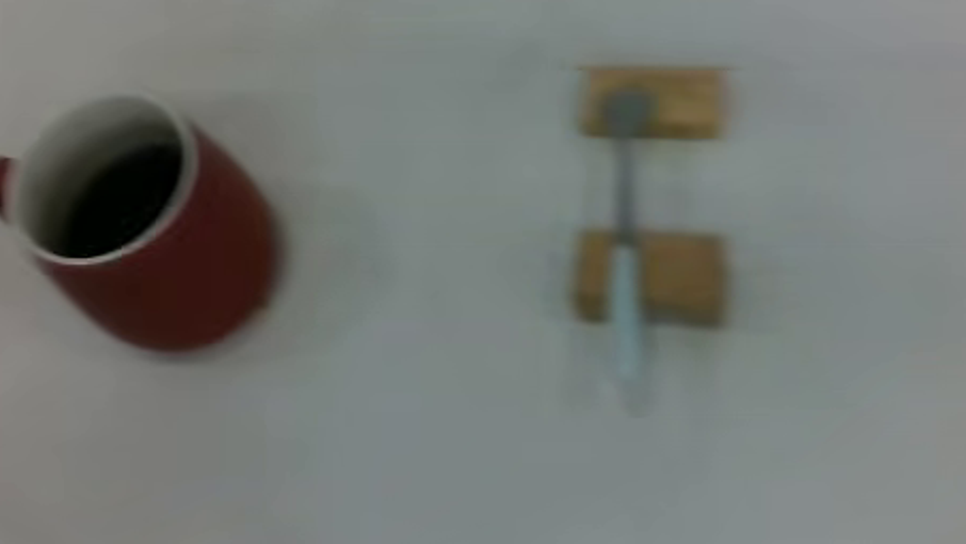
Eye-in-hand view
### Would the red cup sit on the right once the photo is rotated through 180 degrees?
Yes.

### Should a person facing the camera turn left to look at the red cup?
No.

